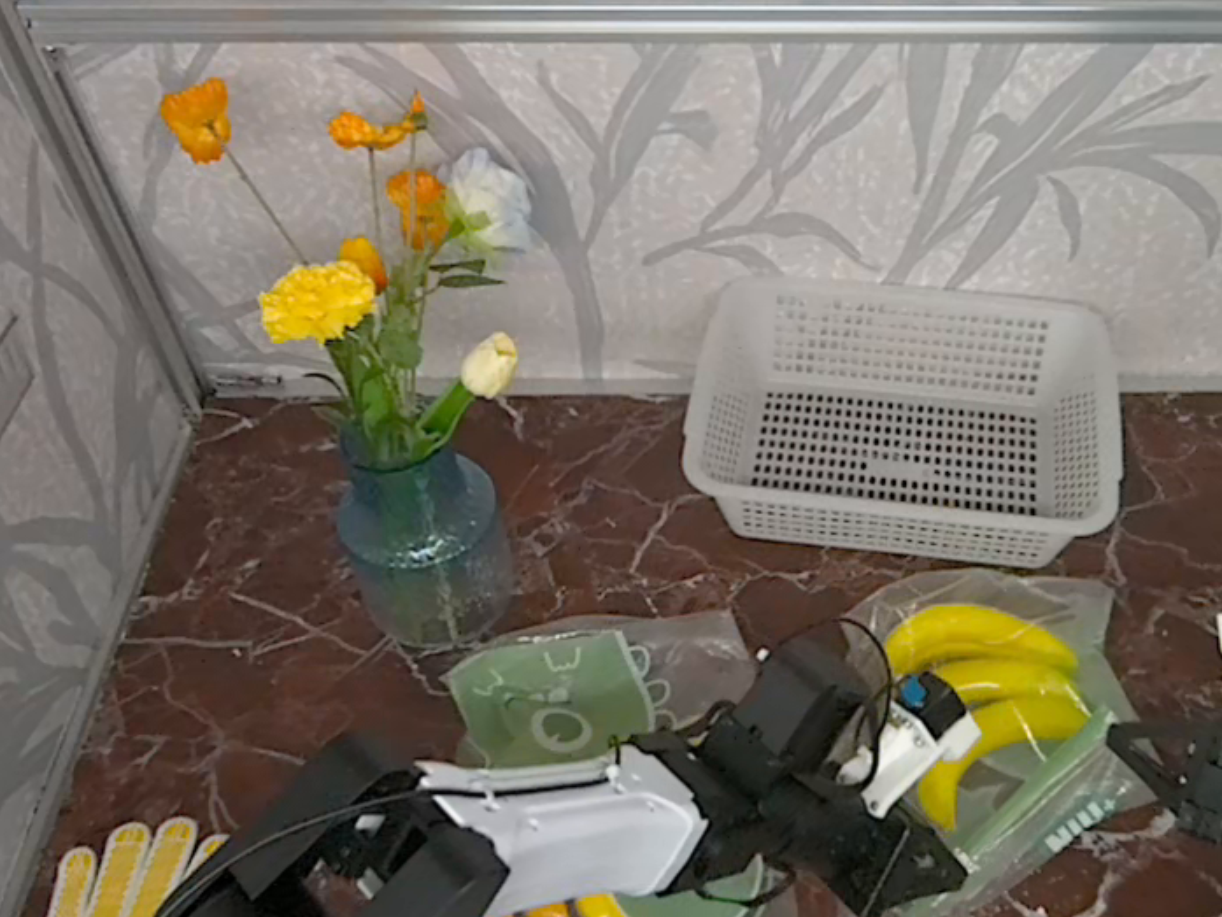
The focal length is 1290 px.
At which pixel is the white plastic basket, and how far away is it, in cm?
(912, 435), 119.2 cm
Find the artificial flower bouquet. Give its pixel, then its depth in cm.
(384, 412), 94.8 cm
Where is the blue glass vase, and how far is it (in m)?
(423, 540), 0.966 m
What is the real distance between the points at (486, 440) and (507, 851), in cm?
72.2
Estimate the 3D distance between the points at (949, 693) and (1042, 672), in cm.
21.7
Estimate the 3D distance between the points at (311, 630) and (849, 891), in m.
0.522
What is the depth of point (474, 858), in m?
0.495
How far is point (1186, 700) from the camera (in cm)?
102.2
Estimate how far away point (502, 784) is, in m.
0.568
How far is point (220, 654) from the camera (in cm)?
105.3
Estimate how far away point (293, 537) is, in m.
1.128
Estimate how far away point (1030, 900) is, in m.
0.915
